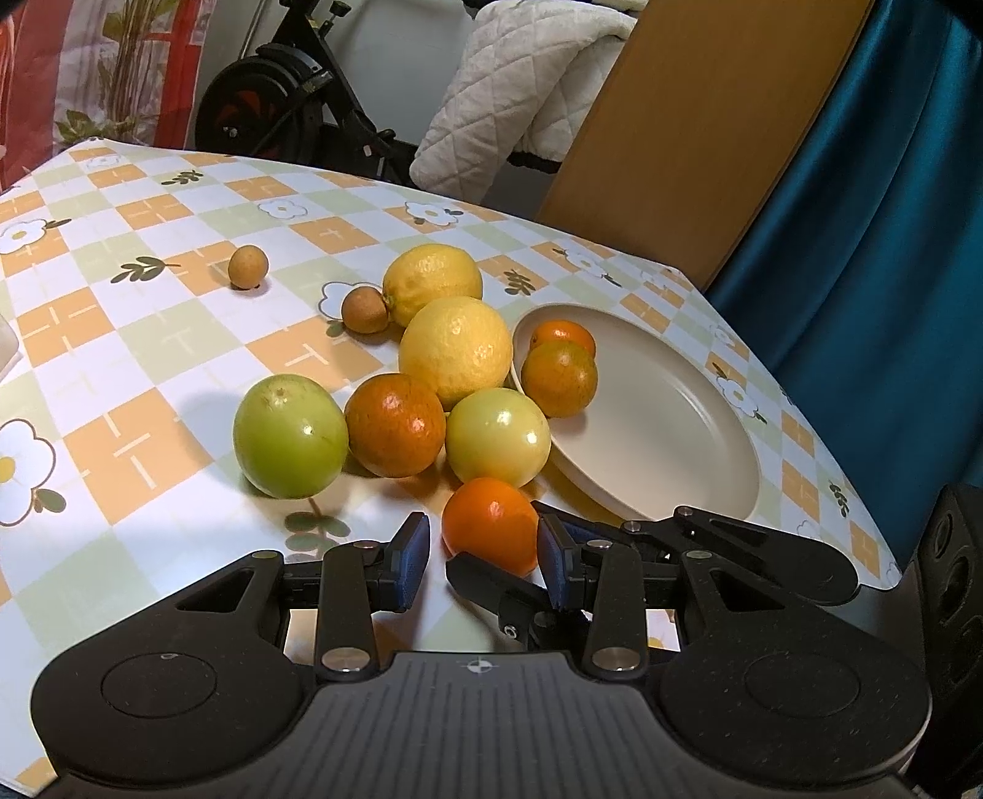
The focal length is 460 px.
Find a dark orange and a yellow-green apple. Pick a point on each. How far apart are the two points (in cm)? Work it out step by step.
Dark orange: at (395, 426), depth ≈ 17.9 cm
Yellow-green apple: at (498, 437), depth ≈ 19.1 cm
Gap in the image plane ≈ 4.1 cm
Depth gap = 19.1 - 17.9 = 1.2 cm
Straight-line distance = √(gap in the image plane² + depth gap²) = √(4.1² + 1.2²) = 4.3 cm
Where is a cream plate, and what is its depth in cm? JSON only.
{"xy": [664, 431], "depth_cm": 30.1}
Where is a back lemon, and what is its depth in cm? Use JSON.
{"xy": [432, 283], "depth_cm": 24.4}
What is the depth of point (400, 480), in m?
0.202
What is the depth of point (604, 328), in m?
0.343
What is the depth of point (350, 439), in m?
0.180
